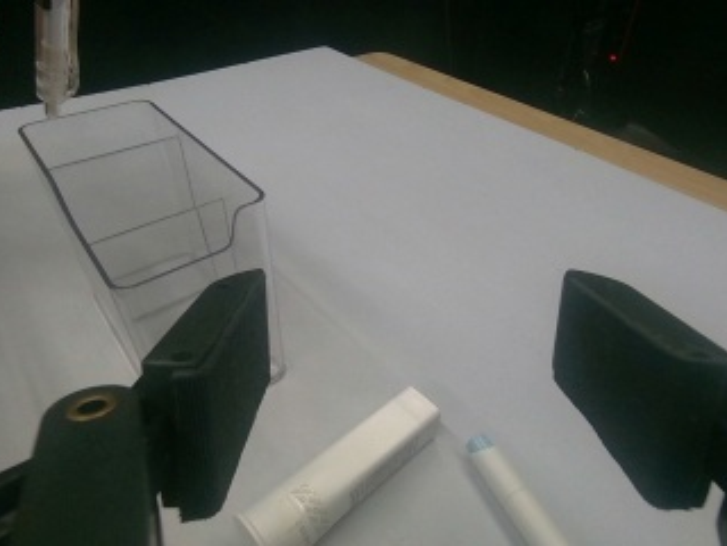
Which one is farther, camera-wise: the white tube seen at [344, 472] or the spot at [560, 112]?
spot at [560, 112]
Let me check the distance from the white tube seen at [344, 472] to the spot at [5, 151]. Measure in cm. No need to be exact. Digits only.
43
The spot at [485, 426] is how far from the spot at [316, 513]? Measure in cm. No need to be exact. Digits only.
9
What's the depth of the spot at [316, 513] in this frame? Measure in cm. No need to be exact. Digits only.
17
How far does the camera sit from the spot at [182, 442]? Measure in cm. No need to be exact. Digits only.
6
Say whether the spot at [339, 460] is located less than 9 centimeters from the camera that shot this. Return a boolean.
false
Tell me if the spot at [485, 426] is farther away than the spot at [5, 151]. Return a boolean.
false
